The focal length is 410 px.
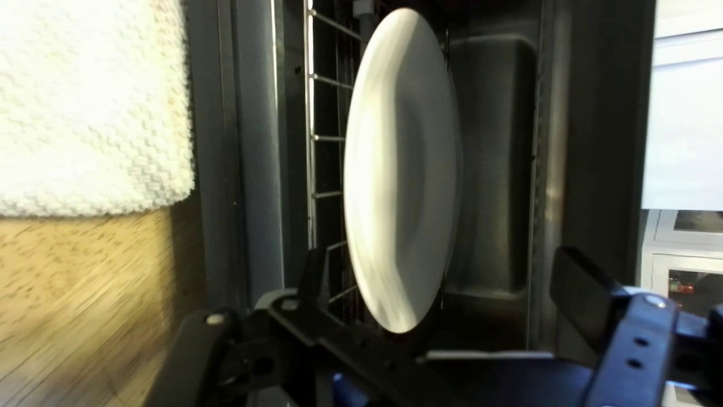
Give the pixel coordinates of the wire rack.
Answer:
[312,135]

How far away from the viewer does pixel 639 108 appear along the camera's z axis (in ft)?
0.51

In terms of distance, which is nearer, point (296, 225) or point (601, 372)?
point (601, 372)

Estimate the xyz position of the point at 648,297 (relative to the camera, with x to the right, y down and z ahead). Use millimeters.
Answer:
(81, 26, 118)

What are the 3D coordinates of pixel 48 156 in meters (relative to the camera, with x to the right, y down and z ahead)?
(-0.110, -0.017, 0.144)

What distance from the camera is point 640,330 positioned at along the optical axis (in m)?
0.10

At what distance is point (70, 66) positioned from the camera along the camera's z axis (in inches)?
5.81

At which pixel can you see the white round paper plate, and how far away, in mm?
[404, 169], 243 mm

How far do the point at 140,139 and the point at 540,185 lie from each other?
0.714 feet

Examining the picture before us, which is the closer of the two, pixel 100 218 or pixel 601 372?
pixel 601 372

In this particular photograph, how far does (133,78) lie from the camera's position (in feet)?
0.54

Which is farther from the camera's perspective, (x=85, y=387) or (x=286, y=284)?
(x=286, y=284)

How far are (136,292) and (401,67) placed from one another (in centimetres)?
17.4

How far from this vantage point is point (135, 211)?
19.1cm

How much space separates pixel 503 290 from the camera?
390 mm

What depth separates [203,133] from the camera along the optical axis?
7.47 inches

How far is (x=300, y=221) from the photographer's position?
239 millimetres

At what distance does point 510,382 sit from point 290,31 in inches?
7.94

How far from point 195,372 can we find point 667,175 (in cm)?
129.8
